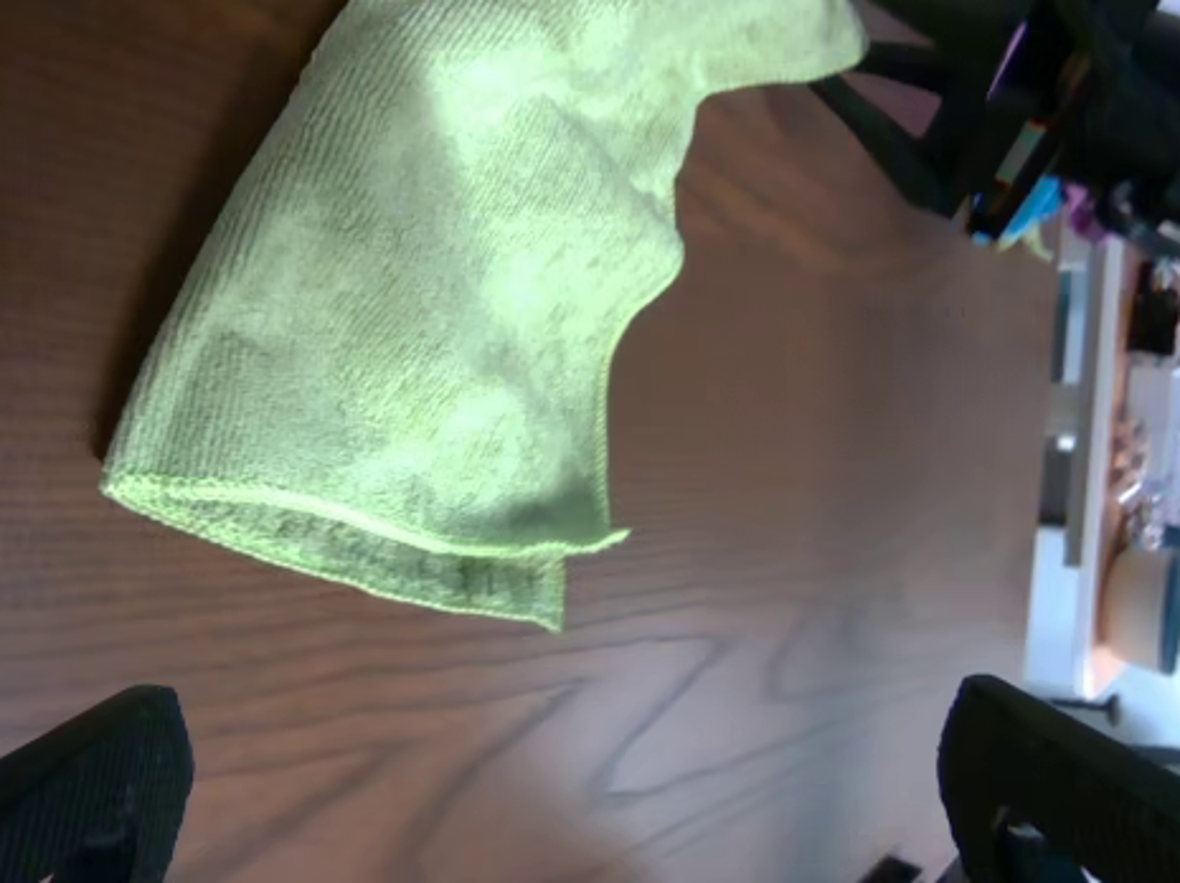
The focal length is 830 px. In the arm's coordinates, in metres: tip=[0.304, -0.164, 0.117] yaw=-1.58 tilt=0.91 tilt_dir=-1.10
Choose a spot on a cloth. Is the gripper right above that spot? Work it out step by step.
Cloth: pixel (359, 437)
Where the gripper would land: (104, 545)
Gap right in the image ≈ 0.058 m
Gap up in the image ≈ 0.021 m
Image right, in the arm's axes = (cos(yaw), sin(yaw)) = (cos(-1.58), sin(-1.58)) = (-0.009, -1.000)
Image up, in the arm's axes = (-sin(yaw), cos(yaw)) = (1.000, -0.009)
Move = gap right × image right + gap up × image up = 0.058 × (-0.009, -1.000) + 0.021 × (1.000, -0.009) = (0.020, -0.058) m
Goal = tip + move = (0.304, -0.164) + (0.020, -0.058) = (0.324, -0.222) m
Distance to move = √(0.020² + (-0.058)²) = 0.061 m
Lined up (within 0.02 m)? 0.061 ≥ 0.02, so no
